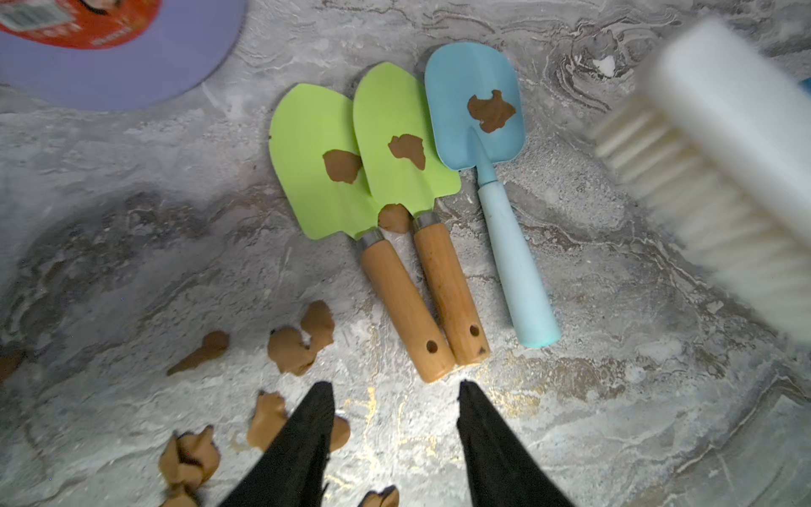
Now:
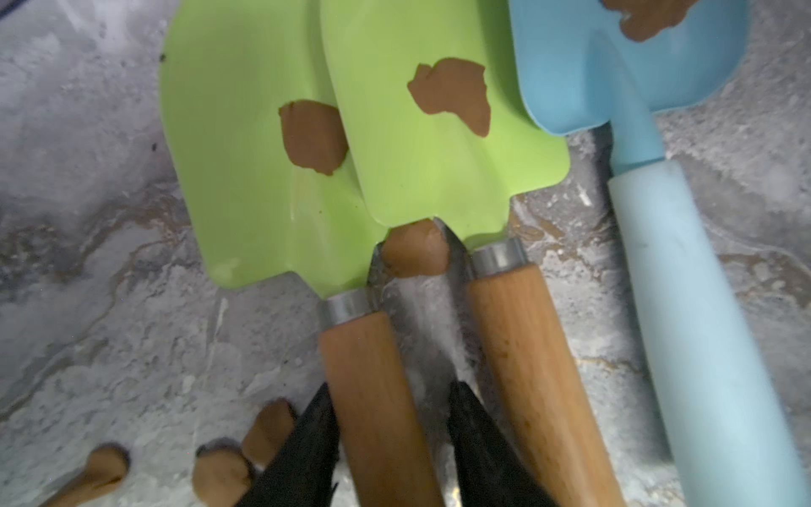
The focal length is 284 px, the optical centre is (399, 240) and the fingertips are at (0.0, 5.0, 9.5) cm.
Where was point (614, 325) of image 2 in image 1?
[486, 259]
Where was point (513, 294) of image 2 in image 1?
[433, 233]
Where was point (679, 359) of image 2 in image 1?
[505, 263]
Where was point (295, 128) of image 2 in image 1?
[331, 163]
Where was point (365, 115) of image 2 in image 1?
[370, 157]
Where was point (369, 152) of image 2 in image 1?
[372, 173]
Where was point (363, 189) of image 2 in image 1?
[370, 187]
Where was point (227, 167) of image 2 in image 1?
[303, 177]
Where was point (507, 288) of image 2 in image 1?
[431, 231]
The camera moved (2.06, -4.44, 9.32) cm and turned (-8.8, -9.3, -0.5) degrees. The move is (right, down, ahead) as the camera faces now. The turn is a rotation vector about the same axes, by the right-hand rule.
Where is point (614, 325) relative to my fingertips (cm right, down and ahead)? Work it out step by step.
Match in image 1: (486, 259)
Lens distortion: small
With the camera's turn undone = (486, 259) rotated by (8.8, 9.3, 0.5) degrees = (540, 216)
Disparity in y = 216 - 325 = -109 px
Pixels from centre = 216 - 240 = -24 px
Depth = (focal length * move down - pixels from centre * move ahead) / disparity = (284 * (-4.44) - (-24) * 9.32) / (-109) = (-1260.96 - (-223.68)) / (-109) = -1037.28 / (-109) = 9.5 cm
Right of the camera ~ 7.3 cm
Down from the camera ~ 2.7 cm
From the fingertips = (right, down, depth) - fingertips = (7.3, 2.7, 9.5) - (0.0, 5.0, 9.5) = (7.3, -2.3, 0.0) cm
Between the fingers? no
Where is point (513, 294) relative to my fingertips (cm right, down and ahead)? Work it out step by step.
Match in image 1: (433, 233)
Lens distortion: small
With the camera's turn undone = (433, 233) rotated by (8.8, 9.3, 0.5) degrees = (482, 188)
Disparity in y = 188 - 294 = -106 px
Pixels from centre = 188 - 240 = -52 px
Depth = (focal length * move down - pixels from centre * move ahead) / disparity = (284 * (-4.44) - (-52) * 9.32) / (-106) = (-1260.96 - (-484.64)) / (-106) = -776.32 / (-106) = 7.3 cm
Right of the camera = (x - centre x) * depth / focal length = (513 - 399) * 7.3 / 284 = 2.9 cm
Down from the camera = (y - centre y) * depth / focal length = (294 - 240) * 7.3 / 284 = 1.4 cm
From the fingertips = (right, down, depth) - fingertips = (2.9, 1.4, 7.3) - (0.0, 5.0, 9.5) = (2.9, -3.6, -2.2) cm
Between the fingers? no
